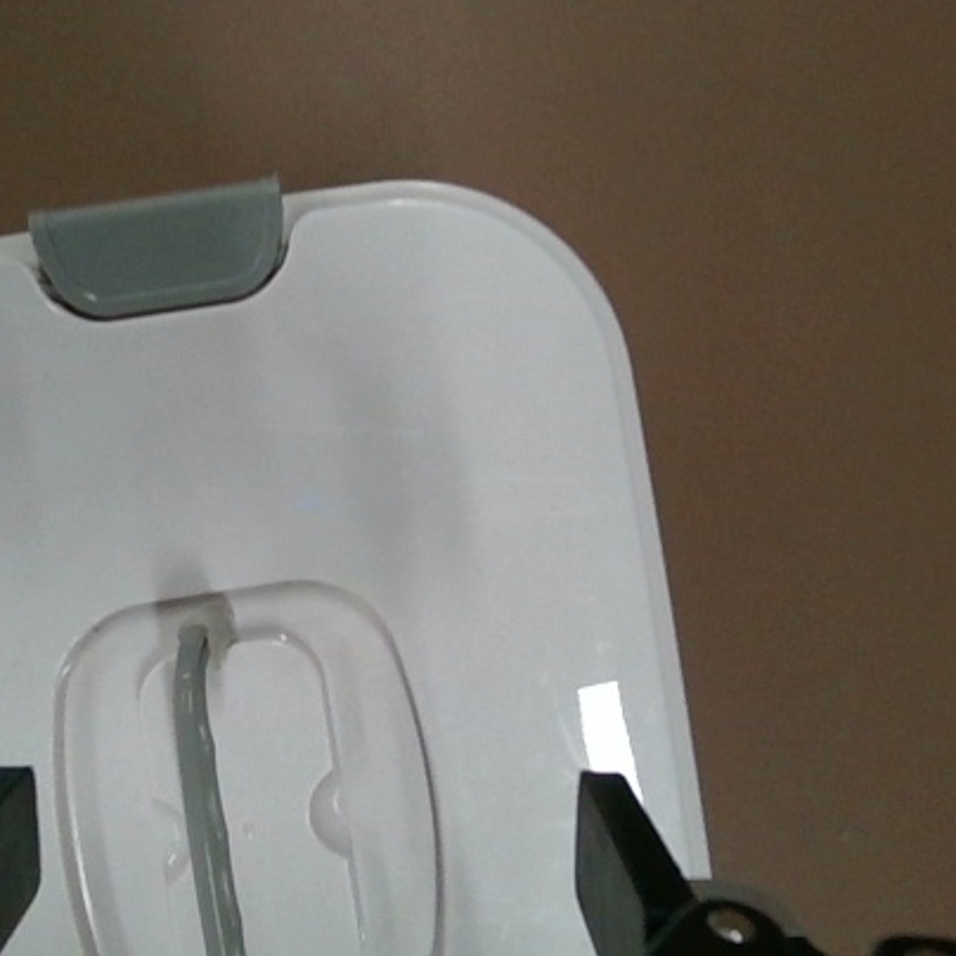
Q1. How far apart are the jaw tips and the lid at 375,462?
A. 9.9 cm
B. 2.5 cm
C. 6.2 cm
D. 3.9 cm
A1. A. 9.9 cm

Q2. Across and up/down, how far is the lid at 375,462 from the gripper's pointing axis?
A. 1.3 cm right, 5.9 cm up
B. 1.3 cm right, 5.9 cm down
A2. A. 1.3 cm right, 5.9 cm up

